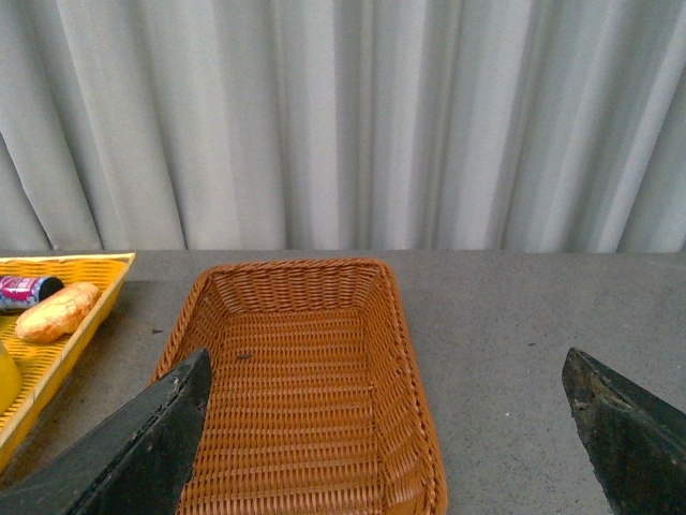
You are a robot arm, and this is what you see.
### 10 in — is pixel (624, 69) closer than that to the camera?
No

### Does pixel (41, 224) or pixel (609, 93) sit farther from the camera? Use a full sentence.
Of pixel (41, 224) and pixel (609, 93), the camera is farther from pixel (41, 224).

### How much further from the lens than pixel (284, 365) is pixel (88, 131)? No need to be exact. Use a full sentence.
Pixel (88, 131) is more remote from the camera than pixel (284, 365) by 6 in.

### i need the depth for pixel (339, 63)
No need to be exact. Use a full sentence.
From where the picture was taken, pixel (339, 63) is about 23 in away.

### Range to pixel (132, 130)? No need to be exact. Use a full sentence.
Relative to the camera, pixel (132, 130) sits at a depth of 24 in.

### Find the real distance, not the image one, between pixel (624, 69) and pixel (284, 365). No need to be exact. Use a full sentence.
Pixel (624, 69) and pixel (284, 365) sit about 24 in from each other.

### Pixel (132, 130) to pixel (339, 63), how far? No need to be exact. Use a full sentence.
The distance of pixel (132, 130) from pixel (339, 63) is about 12 in.

